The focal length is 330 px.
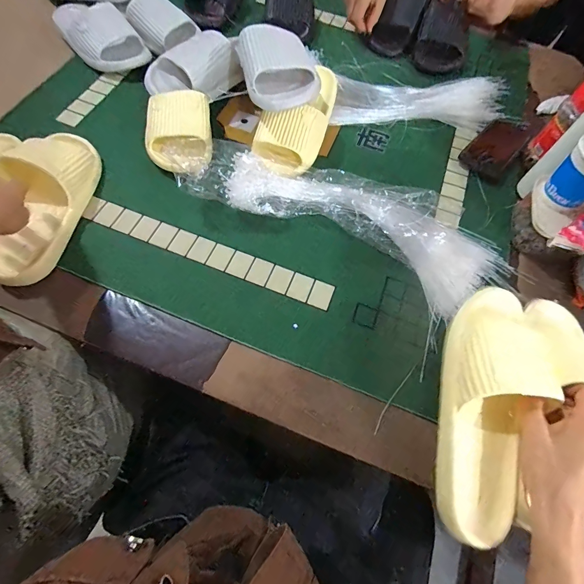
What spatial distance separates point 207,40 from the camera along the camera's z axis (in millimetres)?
567

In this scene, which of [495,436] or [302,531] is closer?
[495,436]

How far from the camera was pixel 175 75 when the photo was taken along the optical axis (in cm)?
58.7

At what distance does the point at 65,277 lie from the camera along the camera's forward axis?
1.466ft

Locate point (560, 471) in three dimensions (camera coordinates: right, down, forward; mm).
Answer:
(228, 152, 276)

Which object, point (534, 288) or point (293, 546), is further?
point (534, 288)

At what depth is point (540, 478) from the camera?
11.16 inches

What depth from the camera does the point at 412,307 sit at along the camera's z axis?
451mm

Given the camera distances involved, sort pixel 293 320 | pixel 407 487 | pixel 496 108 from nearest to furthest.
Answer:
pixel 293 320 < pixel 407 487 < pixel 496 108

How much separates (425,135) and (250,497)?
26.64 inches

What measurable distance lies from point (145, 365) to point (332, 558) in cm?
37.0

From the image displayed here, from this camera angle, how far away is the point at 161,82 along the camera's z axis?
576mm

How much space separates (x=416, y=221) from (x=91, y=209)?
48.5 centimetres

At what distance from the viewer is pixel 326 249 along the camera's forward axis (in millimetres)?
516

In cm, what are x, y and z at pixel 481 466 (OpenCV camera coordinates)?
(18.4, 16.9, 31.5)

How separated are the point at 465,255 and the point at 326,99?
0.369 m

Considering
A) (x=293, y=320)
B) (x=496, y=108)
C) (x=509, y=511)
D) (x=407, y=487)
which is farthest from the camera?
(x=496, y=108)

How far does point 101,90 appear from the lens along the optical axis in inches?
24.63

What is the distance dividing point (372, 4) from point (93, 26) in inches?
22.02

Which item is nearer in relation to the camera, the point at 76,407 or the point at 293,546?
the point at 293,546

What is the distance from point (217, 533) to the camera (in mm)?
366

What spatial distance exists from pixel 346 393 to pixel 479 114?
612mm

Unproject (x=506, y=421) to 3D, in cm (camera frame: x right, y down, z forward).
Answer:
(21.2, 12.8, 32.3)
